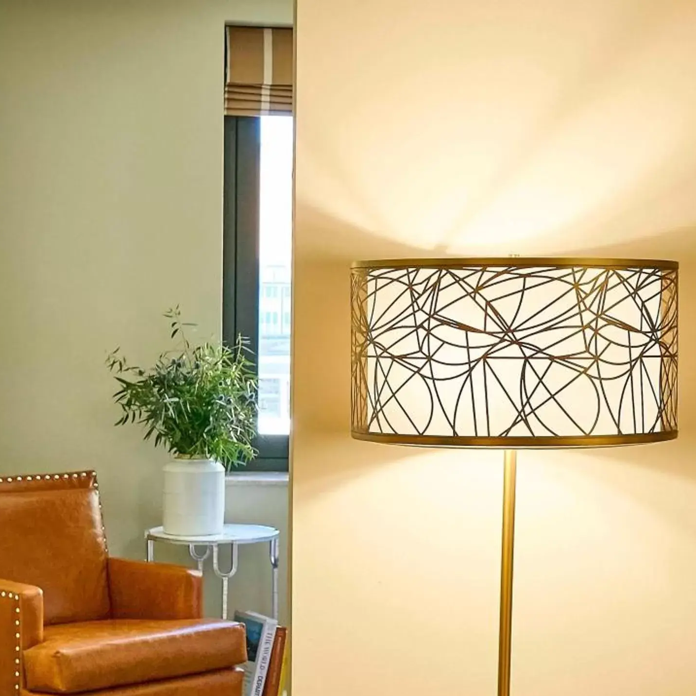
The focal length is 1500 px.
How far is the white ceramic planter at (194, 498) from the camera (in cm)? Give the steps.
Edge pixels: (194, 458), (194, 537)
Real size ~ 26.9 cm
Size in the image = 537 - 458 = 79 px
Depth = focal length * real size / size in the image = 1500 * 26.9 / 79 = 510.8 cm
